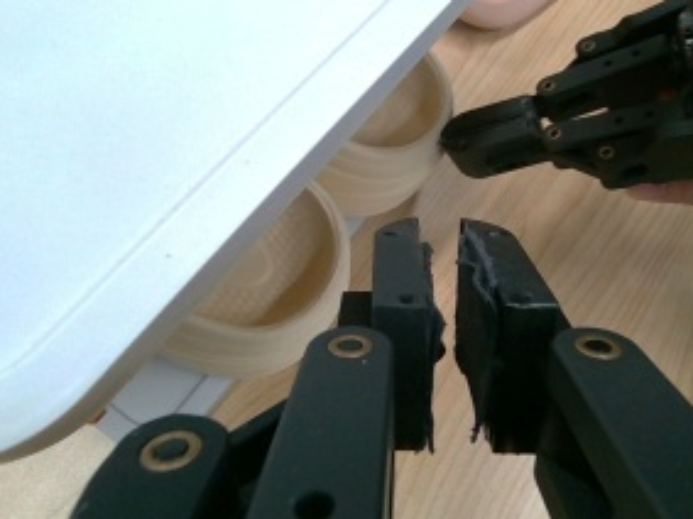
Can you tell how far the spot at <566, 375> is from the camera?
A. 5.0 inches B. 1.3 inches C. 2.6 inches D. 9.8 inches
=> C. 2.6 inches
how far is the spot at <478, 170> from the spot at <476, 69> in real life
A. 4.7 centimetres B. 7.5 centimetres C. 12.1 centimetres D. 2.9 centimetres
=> C. 12.1 centimetres
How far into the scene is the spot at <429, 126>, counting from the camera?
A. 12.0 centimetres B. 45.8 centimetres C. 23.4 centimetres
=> C. 23.4 centimetres
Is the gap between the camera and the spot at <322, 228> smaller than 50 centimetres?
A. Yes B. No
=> A. Yes
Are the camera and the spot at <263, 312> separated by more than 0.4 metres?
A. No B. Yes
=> A. No
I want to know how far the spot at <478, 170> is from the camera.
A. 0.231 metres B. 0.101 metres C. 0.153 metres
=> A. 0.231 metres
